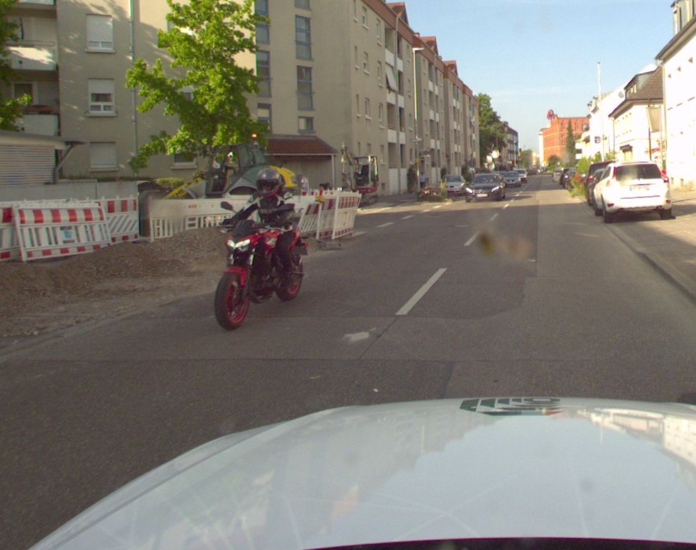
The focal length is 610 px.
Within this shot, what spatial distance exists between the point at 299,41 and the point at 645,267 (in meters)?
30.6

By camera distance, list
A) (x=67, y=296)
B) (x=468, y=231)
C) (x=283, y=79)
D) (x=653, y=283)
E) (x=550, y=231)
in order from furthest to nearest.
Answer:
(x=283, y=79)
(x=468, y=231)
(x=550, y=231)
(x=67, y=296)
(x=653, y=283)

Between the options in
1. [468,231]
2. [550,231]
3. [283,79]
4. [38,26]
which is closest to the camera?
[550,231]

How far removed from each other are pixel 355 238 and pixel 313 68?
2241cm

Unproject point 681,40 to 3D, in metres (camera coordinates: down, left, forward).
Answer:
(-11.07, -16.23, 25.90)

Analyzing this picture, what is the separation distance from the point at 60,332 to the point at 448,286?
4.15 metres

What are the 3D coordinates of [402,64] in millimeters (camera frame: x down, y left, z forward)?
(-15812, -4185, 45675)

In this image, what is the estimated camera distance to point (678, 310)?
6.04 m

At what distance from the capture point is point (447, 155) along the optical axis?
6860cm

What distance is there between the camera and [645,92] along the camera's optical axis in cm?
4419

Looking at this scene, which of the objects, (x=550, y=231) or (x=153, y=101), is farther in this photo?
(x=153, y=101)

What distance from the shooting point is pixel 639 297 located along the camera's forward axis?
21.8ft

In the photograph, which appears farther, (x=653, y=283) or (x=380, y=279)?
(x=380, y=279)

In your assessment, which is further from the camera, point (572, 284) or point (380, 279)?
point (380, 279)

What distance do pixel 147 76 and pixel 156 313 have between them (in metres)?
18.8

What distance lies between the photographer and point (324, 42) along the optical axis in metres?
34.2

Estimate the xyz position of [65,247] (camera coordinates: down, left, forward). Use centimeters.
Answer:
(-61, 491, 1290)

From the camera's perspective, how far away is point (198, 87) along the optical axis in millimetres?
24750

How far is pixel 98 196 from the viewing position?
16540 mm

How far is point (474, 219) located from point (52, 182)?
10776mm

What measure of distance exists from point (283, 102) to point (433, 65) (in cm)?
2907

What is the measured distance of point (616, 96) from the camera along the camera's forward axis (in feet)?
221

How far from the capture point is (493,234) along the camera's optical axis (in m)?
14.0
